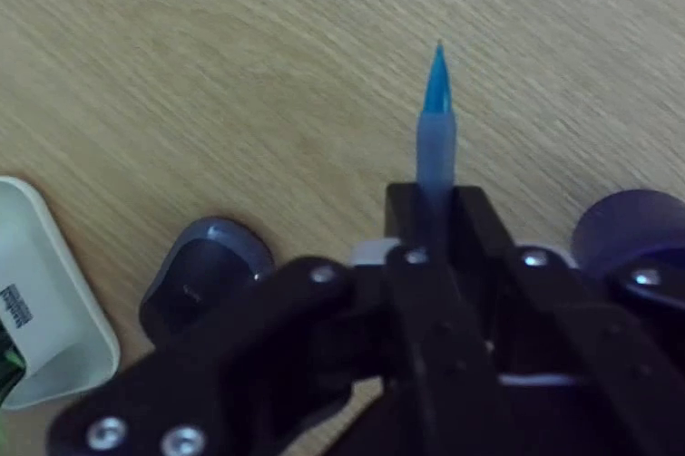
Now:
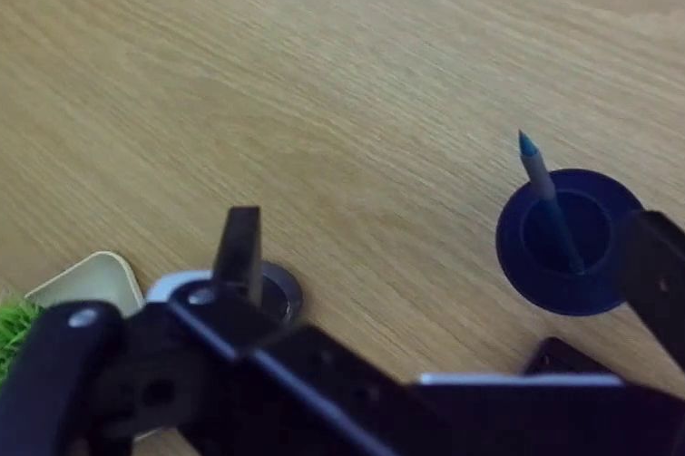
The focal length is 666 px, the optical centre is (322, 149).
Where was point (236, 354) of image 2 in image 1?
on the gripper
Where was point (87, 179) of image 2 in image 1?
out of view
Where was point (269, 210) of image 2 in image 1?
[232, 148]
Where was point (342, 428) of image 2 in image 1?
on the gripper
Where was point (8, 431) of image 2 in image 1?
on the gripper
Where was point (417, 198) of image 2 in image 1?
hidden
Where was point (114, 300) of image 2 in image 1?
[25, 233]
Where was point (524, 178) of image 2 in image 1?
[602, 150]
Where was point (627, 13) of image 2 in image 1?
out of view
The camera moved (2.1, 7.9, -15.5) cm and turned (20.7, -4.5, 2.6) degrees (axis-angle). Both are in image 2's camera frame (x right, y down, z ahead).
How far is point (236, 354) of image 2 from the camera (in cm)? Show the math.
In image 1: it moves with the camera, so can't triangulate
Depth by eye ~ 9.6 cm
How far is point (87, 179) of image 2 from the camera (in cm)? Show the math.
In image 1: out of view, so can't triangulate
Depth by eye ~ 53.3 cm
